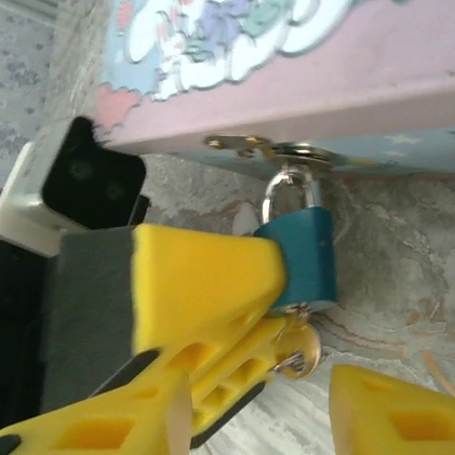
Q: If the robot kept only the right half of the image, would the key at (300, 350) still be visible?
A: yes
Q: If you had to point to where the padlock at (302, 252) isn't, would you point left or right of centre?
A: left
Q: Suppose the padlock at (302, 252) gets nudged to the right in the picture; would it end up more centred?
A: no
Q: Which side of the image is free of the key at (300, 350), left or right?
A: left
